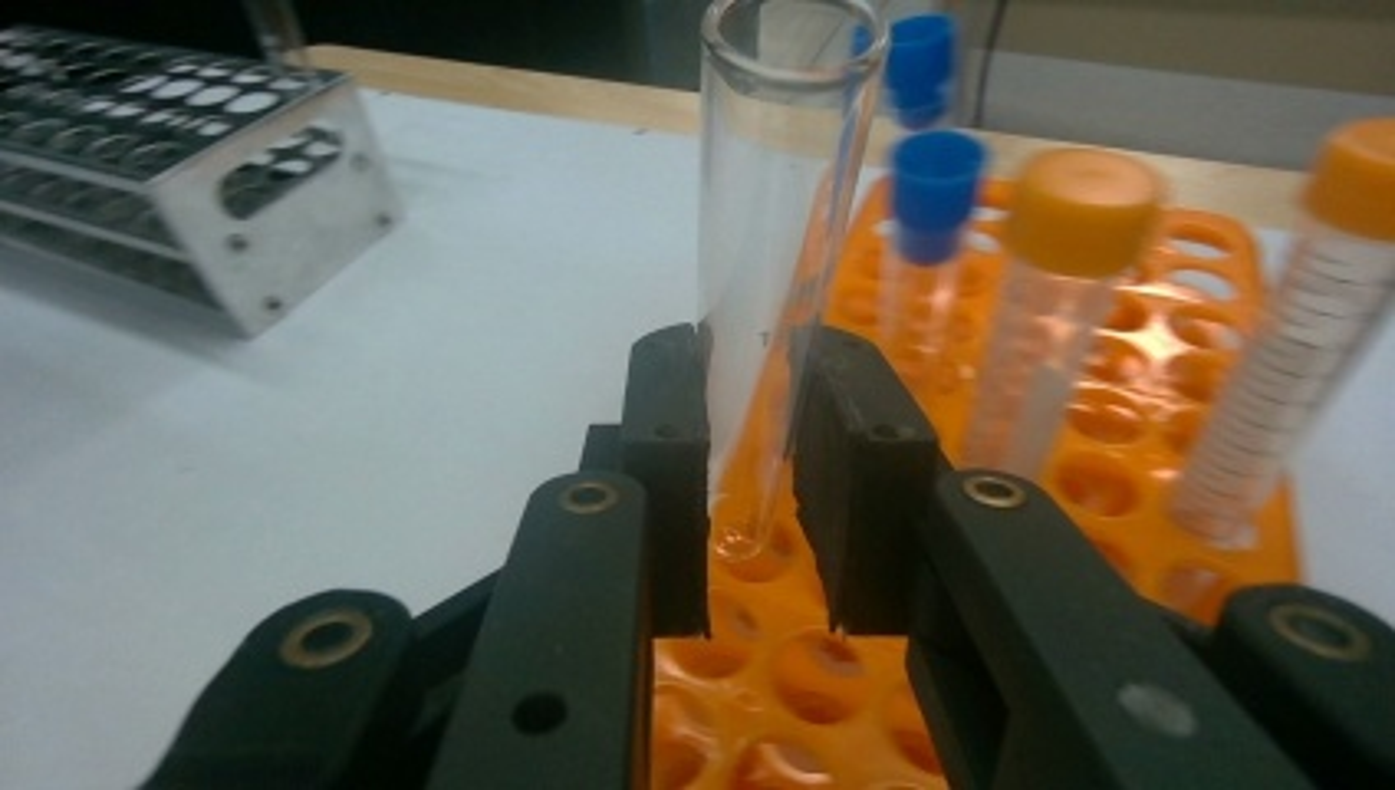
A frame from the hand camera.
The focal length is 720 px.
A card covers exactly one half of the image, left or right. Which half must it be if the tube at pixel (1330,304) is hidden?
right

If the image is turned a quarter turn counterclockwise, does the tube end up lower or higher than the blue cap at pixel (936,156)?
higher

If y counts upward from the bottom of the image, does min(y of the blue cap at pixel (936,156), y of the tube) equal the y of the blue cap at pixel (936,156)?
no

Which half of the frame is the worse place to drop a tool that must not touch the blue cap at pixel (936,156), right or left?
right

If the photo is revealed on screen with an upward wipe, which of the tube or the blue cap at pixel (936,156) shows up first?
the tube

